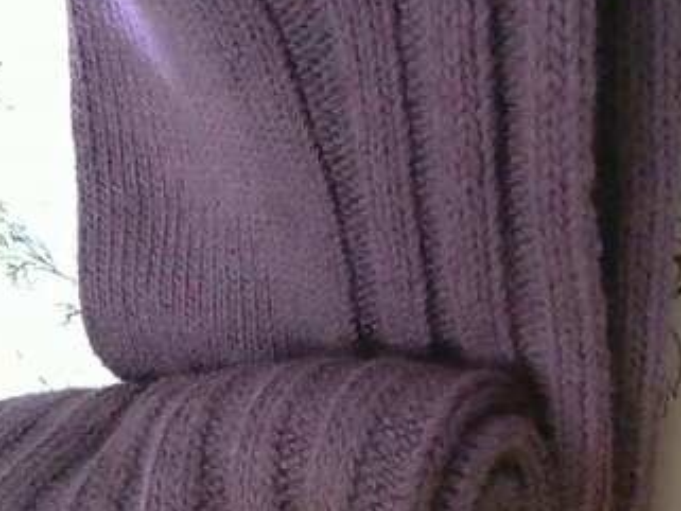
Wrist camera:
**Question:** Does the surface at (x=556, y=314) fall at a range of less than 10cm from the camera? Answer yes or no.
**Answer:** Yes

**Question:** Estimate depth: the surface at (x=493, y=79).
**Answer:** ~7.4cm

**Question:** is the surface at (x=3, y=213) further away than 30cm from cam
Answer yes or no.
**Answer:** No

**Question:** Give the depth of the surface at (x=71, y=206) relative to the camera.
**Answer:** ~14.6cm

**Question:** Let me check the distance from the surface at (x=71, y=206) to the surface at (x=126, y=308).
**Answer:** ~3.6cm

